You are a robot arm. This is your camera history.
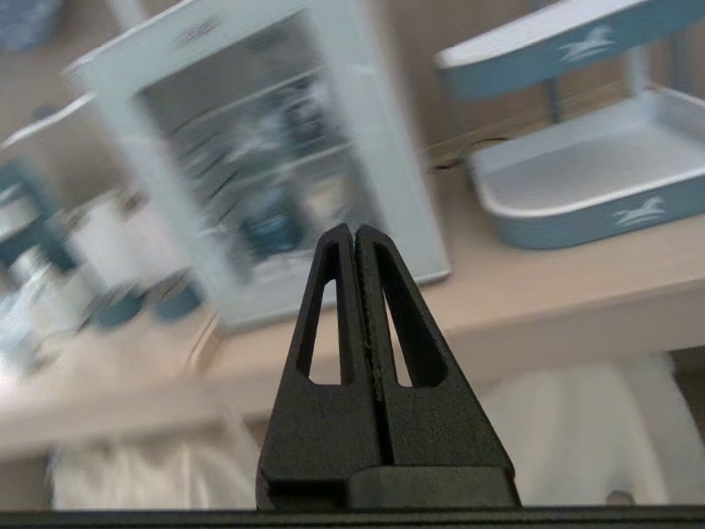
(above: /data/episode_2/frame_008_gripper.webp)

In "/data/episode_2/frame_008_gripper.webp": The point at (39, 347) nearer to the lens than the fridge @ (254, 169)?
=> No.
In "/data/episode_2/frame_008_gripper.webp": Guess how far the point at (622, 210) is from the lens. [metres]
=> 0.65 m.
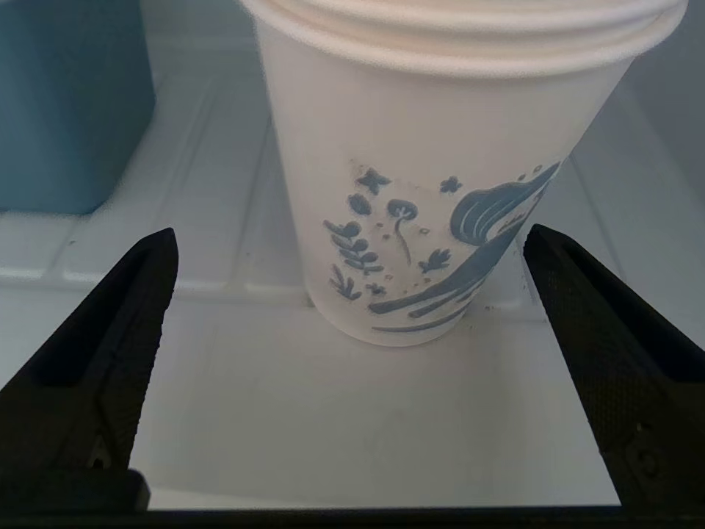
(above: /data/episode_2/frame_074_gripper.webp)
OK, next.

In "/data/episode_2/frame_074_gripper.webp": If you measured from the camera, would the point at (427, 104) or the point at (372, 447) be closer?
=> The point at (427, 104).
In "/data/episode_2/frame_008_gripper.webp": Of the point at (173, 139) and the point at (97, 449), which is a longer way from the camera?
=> The point at (97, 449).
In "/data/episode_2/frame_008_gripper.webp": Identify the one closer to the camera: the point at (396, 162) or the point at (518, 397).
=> The point at (396, 162).
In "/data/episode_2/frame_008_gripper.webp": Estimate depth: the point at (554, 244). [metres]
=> 0.69 m.
